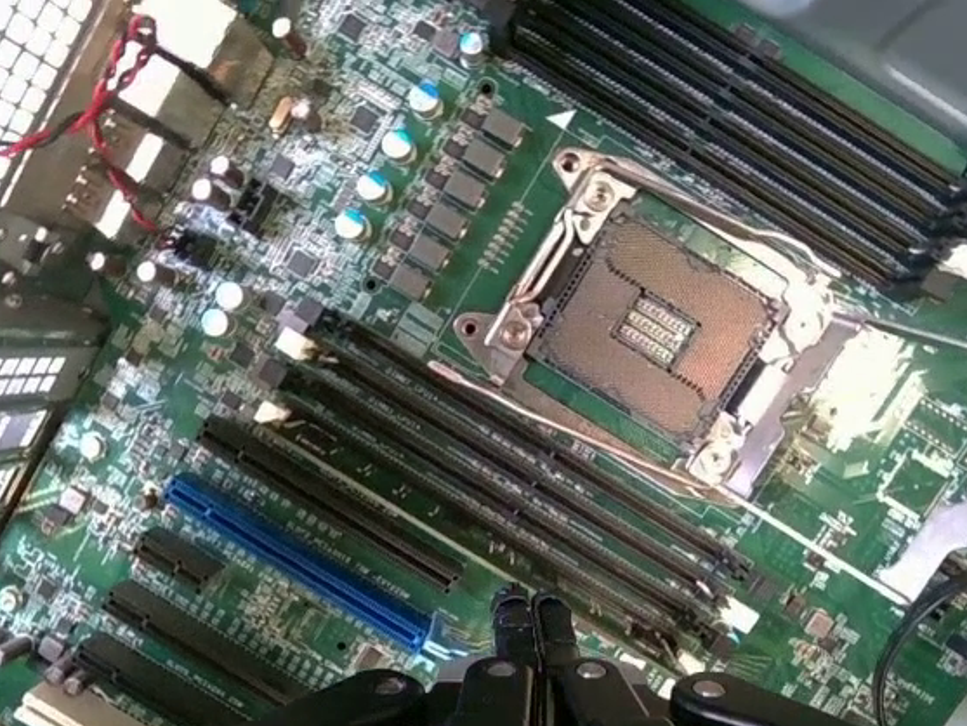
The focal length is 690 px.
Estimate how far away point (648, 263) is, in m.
0.198
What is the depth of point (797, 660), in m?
0.209
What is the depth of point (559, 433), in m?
0.205
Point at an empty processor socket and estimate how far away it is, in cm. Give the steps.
Pixel: (655, 329)
Endpoints: (572, 280), (744, 379)
Size in the image = √((744 − 572)² + (379 − 280)²) = 198 px
True size ≈ 5.8 cm
Depth = focal length × true size / size in the image = 690 × 5.8 / 198 = 20.2 cm
